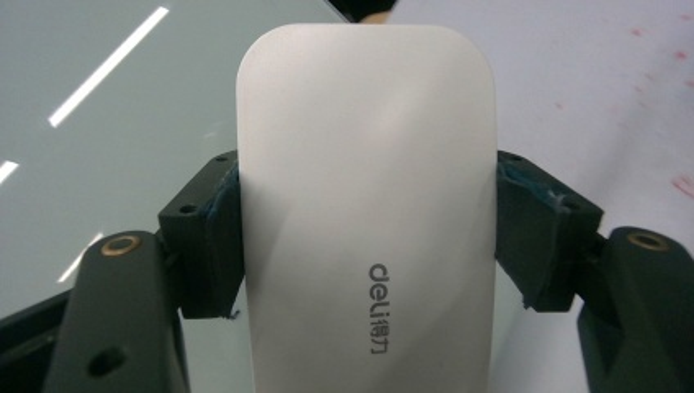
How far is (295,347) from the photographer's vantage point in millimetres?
91

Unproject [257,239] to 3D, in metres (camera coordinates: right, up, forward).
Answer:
(-0.023, -0.011, 0.091)

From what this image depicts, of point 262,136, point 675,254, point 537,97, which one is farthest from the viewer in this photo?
point 537,97

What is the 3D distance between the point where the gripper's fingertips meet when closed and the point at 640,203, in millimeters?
191

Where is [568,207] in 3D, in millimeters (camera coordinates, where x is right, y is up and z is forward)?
(45, -2, 72)

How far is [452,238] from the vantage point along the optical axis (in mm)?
92

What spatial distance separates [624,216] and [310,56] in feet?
0.69

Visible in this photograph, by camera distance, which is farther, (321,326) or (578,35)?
(578,35)

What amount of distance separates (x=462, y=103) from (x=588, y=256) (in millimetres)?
45

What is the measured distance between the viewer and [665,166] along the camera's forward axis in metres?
0.21

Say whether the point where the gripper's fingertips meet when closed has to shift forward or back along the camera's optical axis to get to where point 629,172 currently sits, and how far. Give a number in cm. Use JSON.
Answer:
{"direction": "forward", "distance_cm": 10.8}

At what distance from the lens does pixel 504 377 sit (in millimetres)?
196

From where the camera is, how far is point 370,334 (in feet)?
0.30

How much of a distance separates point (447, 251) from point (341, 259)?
0.091 ft

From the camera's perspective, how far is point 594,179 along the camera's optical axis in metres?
0.23

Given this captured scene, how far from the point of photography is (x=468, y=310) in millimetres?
94

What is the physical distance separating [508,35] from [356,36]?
1.029 feet

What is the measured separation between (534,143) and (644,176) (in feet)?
0.23

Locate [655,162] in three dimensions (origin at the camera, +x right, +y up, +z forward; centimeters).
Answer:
(18.4, 2.0, 21.0)

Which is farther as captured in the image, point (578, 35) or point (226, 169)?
point (578, 35)

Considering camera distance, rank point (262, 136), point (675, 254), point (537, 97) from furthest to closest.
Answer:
point (537, 97) → point (262, 136) → point (675, 254)

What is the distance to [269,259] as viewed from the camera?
0.09m

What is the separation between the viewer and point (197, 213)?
7.1 centimetres

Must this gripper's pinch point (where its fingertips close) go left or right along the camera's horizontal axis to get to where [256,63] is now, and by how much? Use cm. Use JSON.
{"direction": "left", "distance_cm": 2.8}

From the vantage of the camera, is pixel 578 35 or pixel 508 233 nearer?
pixel 508 233

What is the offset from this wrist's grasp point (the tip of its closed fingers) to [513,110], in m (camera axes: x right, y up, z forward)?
(0.131, 0.066, 0.181)

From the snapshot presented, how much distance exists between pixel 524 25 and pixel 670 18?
10.7 cm
